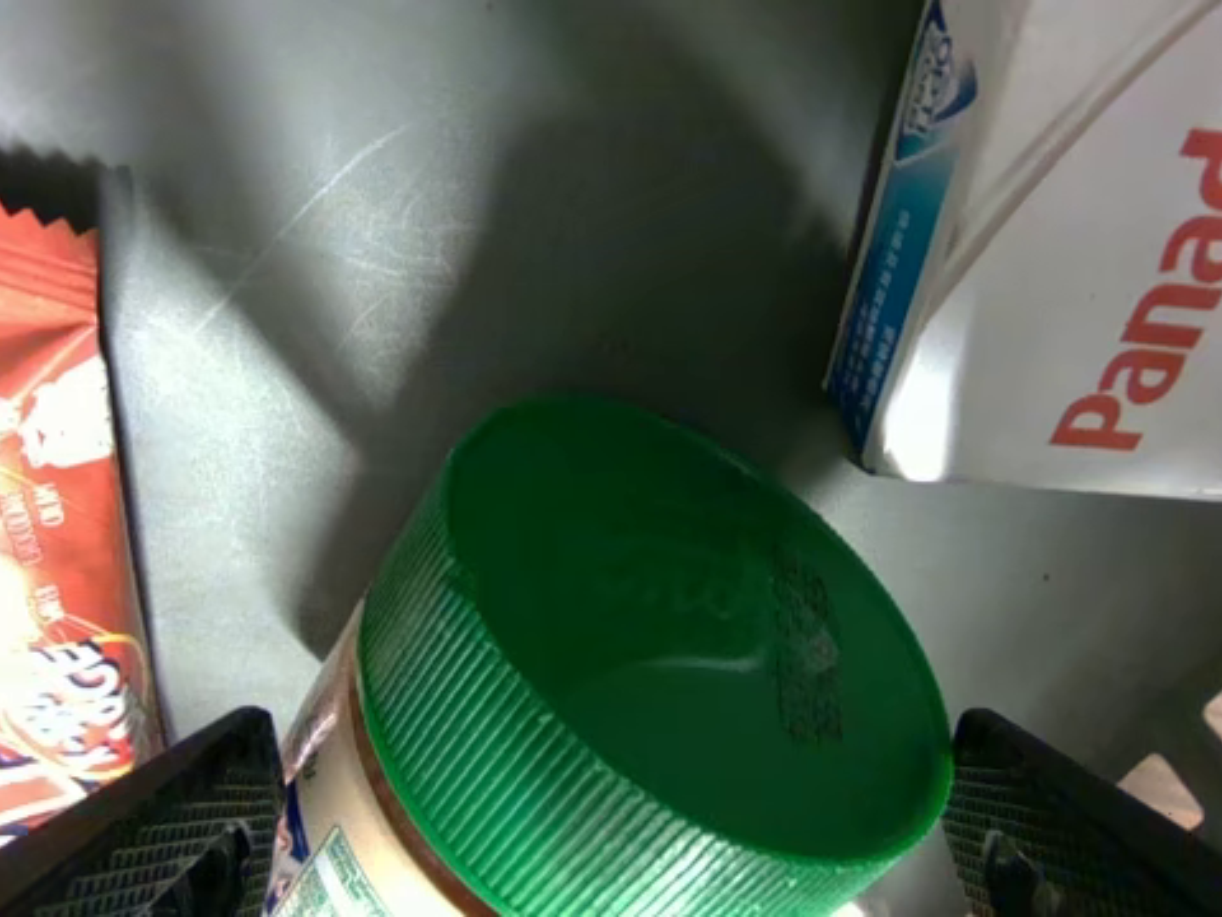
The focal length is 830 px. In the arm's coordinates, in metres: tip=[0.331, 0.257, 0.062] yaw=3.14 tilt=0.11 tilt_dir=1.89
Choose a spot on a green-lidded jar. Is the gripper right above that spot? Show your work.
Green-lidded jar: at (637, 666)
Going straight down, the gripper lands at: (589, 530)
Offset right in the image ≈ 0.004 m
Offset up in the image ≈ 0.022 m, ignoring height (the point only appears below the landing spot because of the viewpoint)
Image right, in the arm's axes = (cos(yaw), sin(yaw)) = (cos(3.14), sin(3.14)) = (-1.000, 0.002)
Image up, in the arm's axes = (-sin(yaw), cos(yaw)) = (-0.002, -1.000)
Move = offset right × image right + offset up × image up = 0.004 × (-1.000, 0.002) + 0.022 × (-0.002, -1.000) = (-0.004, -0.022) m
New position = tip + move = (0.331, 0.257) + (-0.004, -0.022) = (0.327, 0.235) m
Distance to move = √((-0.004)² + (-0.022)²) = 0.022 m
Lined up (within 0.02 m)? 0.022 ≥ 0.02, so no
